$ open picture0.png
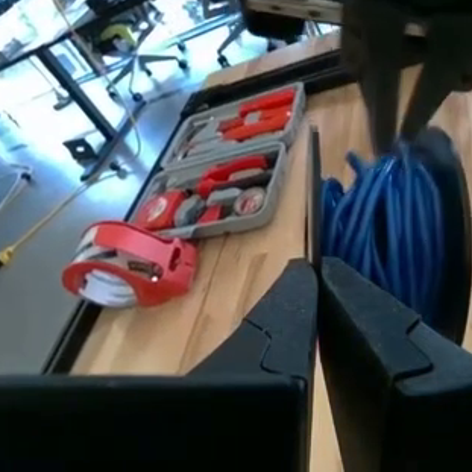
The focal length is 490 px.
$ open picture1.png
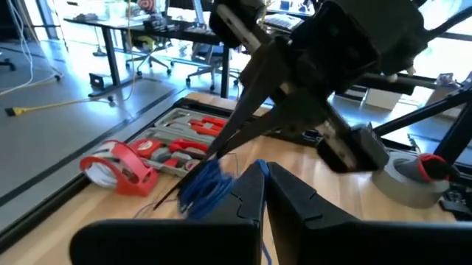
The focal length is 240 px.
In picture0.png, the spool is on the left.
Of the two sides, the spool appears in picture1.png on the right.
